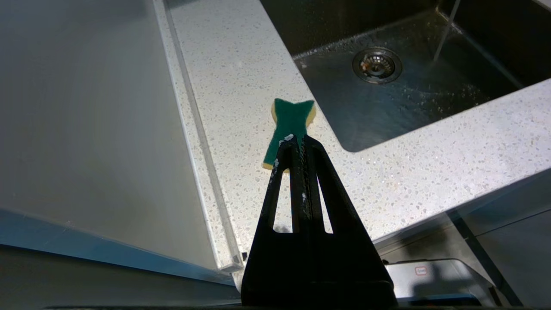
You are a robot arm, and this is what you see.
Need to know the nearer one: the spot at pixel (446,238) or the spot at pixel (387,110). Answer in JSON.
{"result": "spot at pixel (387,110)"}
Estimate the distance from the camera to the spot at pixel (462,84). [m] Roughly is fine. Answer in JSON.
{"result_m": 0.64}
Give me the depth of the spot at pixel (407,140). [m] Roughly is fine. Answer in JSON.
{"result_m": 0.34}
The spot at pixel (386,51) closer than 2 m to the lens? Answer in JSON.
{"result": true}
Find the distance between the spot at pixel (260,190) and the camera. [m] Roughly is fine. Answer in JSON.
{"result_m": 0.32}
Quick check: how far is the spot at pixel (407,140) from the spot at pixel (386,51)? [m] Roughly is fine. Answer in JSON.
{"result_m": 0.46}
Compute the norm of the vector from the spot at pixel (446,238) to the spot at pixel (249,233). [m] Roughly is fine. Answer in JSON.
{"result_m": 1.13}
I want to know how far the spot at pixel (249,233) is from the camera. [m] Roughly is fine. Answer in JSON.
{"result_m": 0.30}
